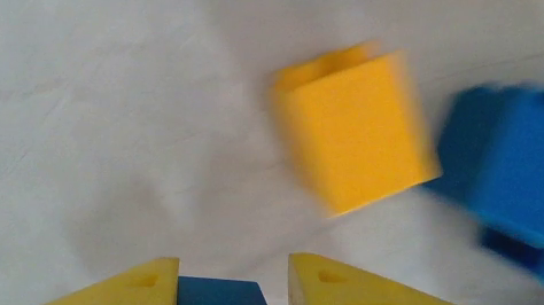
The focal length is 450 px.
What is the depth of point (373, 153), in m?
0.126
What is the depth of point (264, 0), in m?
0.151
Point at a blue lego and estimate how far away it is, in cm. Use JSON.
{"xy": [520, 148], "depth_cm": 13.2}
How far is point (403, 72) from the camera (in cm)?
15.9
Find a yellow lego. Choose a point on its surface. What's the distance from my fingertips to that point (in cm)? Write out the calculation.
Where the fingertips would meet: pixel (235, 279), depth ~ 9.3 cm
Yellow lego: pixel (349, 118), depth ~ 12.4 cm
Forward = object depth - fingertip depth = 12.4 - 9.3 = 3.1 cm
Right of the fingertips ~ 3.2 cm
Down from the fingertips ~ -3.3 cm
Total distance = sqrt(forward**2 + right**2 + down**2) = sqrt(3.1**2 + 3.2**2 + (-3.3)**2) = 5.5 cm
